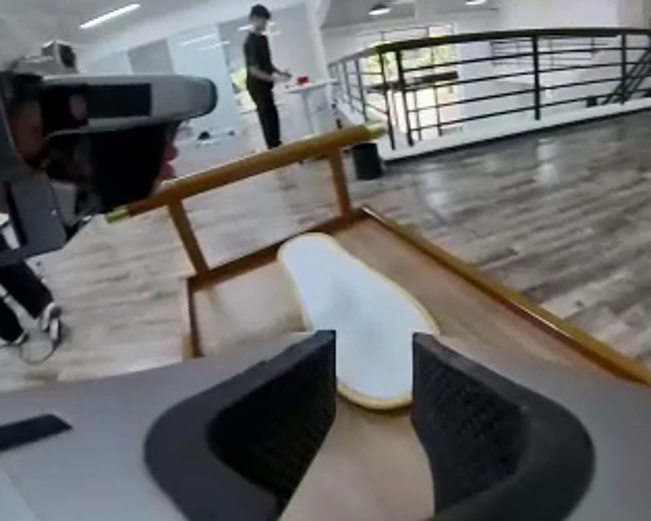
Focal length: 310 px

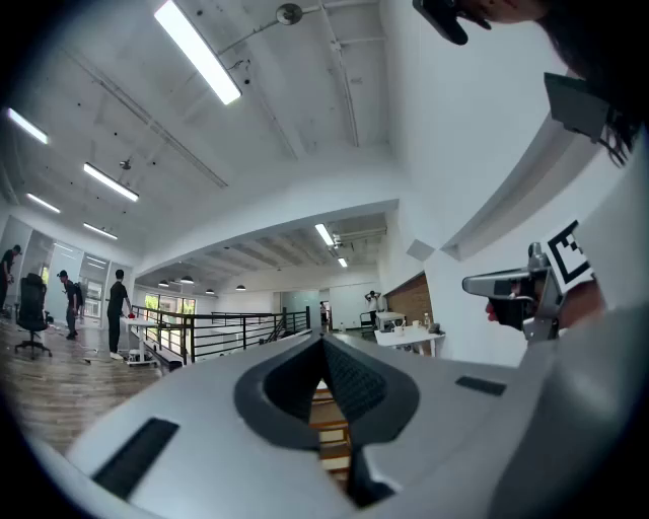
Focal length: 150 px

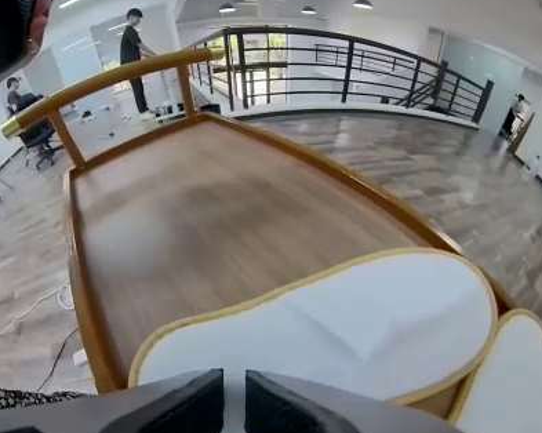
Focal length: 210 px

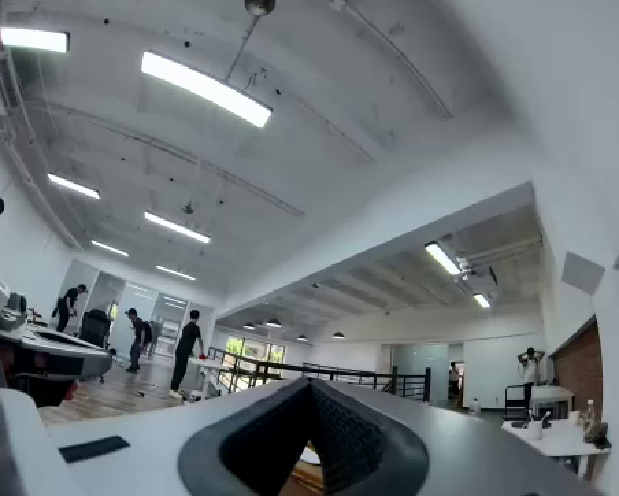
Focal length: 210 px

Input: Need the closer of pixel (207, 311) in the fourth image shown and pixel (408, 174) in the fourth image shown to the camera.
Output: pixel (408, 174) in the fourth image shown
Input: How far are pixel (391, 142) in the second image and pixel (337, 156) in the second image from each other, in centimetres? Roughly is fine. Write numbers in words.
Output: seventy-seven centimetres
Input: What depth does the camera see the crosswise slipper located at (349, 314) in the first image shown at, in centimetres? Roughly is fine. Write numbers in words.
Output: thirty-three centimetres
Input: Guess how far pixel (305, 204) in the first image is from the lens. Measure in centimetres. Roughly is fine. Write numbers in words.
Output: two hundred thirty-one centimetres
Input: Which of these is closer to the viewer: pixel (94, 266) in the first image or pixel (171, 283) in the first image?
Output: pixel (171, 283) in the first image
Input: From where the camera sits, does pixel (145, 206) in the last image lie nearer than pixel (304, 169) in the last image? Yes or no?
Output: no
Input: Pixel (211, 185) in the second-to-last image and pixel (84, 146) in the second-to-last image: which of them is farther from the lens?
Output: pixel (84, 146) in the second-to-last image
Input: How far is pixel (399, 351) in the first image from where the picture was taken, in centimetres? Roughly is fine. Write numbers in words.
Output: twenty-eight centimetres
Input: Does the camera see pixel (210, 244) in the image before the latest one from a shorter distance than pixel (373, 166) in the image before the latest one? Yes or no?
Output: yes
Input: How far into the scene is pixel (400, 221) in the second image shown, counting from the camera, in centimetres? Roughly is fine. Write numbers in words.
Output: one hundred sixty-three centimetres
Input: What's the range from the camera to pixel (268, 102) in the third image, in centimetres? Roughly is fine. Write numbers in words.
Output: two hundred seventy-four centimetres
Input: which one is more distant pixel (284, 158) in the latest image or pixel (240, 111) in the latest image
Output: pixel (284, 158) in the latest image
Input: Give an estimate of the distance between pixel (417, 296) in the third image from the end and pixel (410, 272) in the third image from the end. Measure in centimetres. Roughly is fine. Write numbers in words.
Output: fifty-seven centimetres
